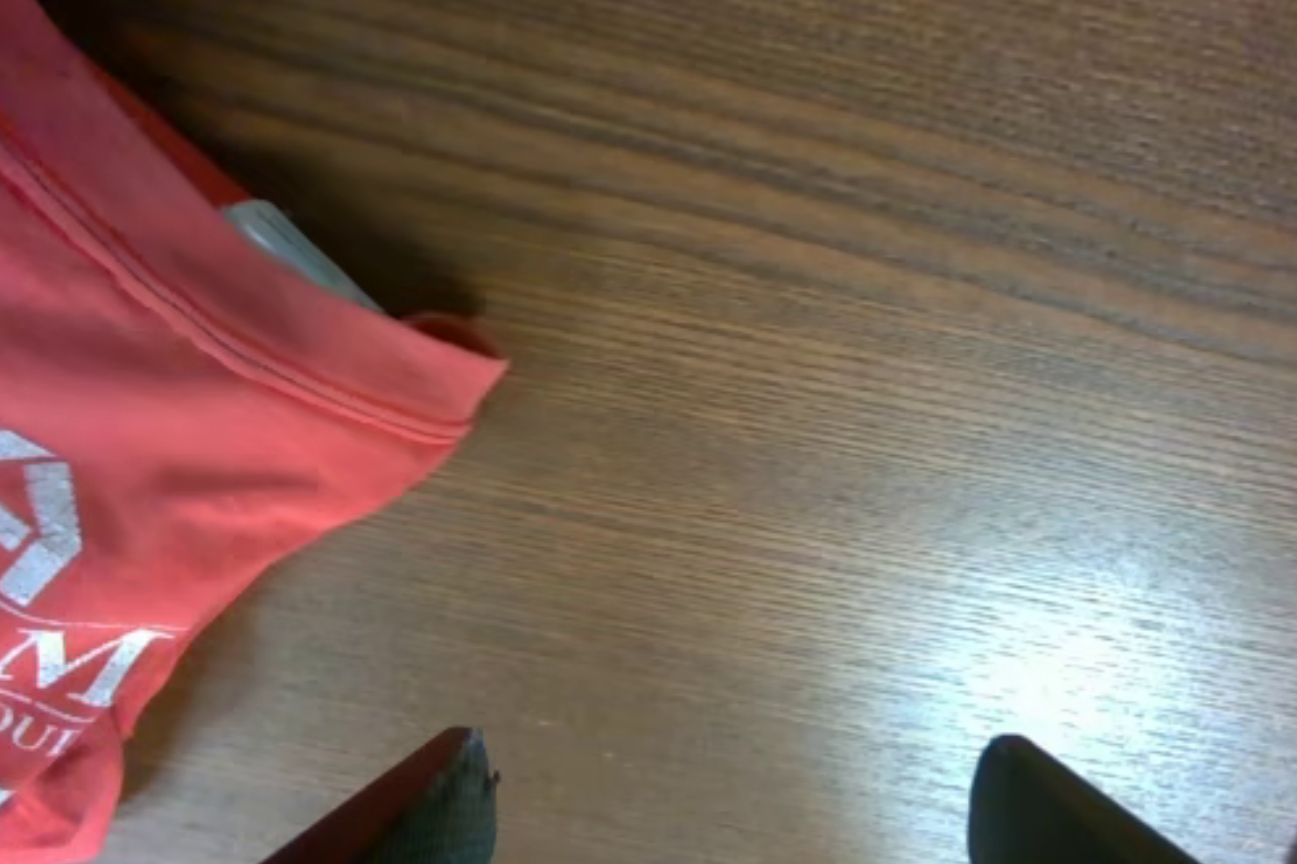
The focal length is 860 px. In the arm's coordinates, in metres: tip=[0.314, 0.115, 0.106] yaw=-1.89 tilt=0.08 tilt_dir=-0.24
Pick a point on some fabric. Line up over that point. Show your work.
Fabric: at (169, 410)
Going straight down, the gripper lands at: (736, 440)
Error right in the picture ≈ -0.109 m
Error up in the picture ≈ 0.019 m
Picture right, in the arm's axes = (cos(yaw), sin(yaw)) = (cos(-1.89), sin(-1.89)) = (-0.314, -0.949)
Picture up, in the arm's axes = (-sin(yaw), cos(yaw)) = (0.949, -0.314)
Move = error right × picture right + error up × picture up = -0.109 × (-0.314, -0.949) + 0.019 × (0.949, -0.314) = (0.052, 0.097) m
New position = tip + move = (0.314, 0.115) + (0.052, 0.097) = (0.366, 0.212) m
Distance to move = √(0.052² + 0.097²) = 0.110 m
Lined up before moving (within 0.02 m)? 0.110 ≥ 0.02, so no
